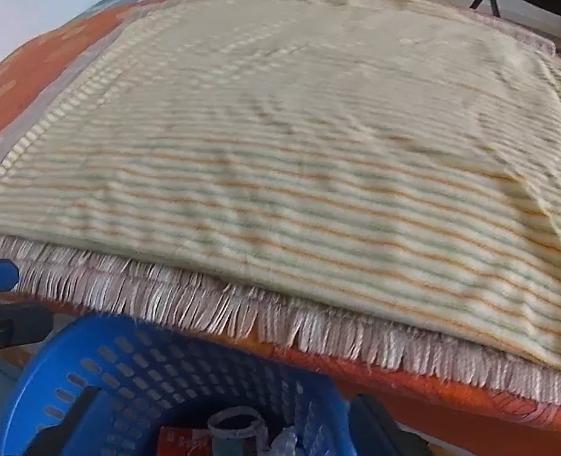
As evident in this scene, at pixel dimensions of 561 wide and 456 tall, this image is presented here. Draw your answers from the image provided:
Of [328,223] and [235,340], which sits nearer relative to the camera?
[235,340]

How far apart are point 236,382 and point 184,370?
2.13 inches

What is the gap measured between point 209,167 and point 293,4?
1.118 ft

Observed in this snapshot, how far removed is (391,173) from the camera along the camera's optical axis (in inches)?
8.67

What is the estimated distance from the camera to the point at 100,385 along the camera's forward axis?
276mm

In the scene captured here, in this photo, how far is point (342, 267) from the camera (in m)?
0.183

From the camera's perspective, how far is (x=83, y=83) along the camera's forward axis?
361mm

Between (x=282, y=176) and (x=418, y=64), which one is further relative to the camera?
(x=418, y=64)

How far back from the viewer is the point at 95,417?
0.269 ft

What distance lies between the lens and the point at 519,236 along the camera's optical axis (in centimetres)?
19.0

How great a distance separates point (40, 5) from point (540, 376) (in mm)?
1272

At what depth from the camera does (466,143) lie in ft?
0.784

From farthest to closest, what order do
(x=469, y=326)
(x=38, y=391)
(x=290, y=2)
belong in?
(x=290, y=2)
(x=38, y=391)
(x=469, y=326)

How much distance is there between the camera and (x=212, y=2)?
47.6 centimetres

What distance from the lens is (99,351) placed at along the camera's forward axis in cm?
26.2

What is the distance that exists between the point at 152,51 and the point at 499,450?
508 millimetres

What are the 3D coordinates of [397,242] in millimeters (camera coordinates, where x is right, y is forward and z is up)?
(62, 191, -6)

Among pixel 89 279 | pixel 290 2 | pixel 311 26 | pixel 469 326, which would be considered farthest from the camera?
pixel 290 2

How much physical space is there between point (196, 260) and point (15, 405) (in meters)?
0.185

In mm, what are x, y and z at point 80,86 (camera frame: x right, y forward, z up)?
(-217, 359, 171)

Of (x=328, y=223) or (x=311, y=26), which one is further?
(x=311, y=26)

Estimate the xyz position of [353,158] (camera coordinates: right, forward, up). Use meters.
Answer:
(0.046, 0.230, 0.044)

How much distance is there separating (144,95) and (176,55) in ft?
0.259
